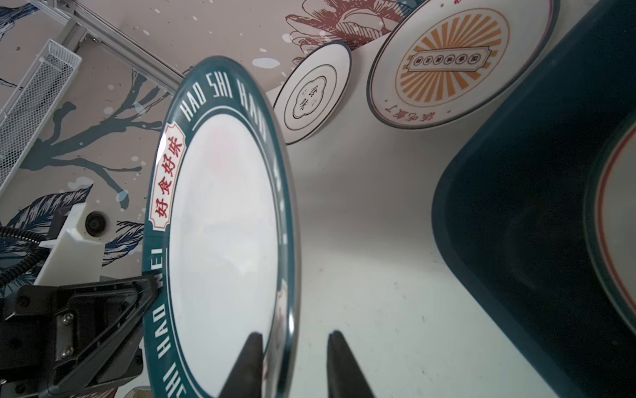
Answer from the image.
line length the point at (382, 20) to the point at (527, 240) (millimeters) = 335
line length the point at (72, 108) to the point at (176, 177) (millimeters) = 588
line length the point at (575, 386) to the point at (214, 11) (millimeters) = 586
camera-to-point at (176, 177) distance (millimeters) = 188
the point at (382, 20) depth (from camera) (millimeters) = 398
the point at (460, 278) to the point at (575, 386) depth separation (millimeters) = 39
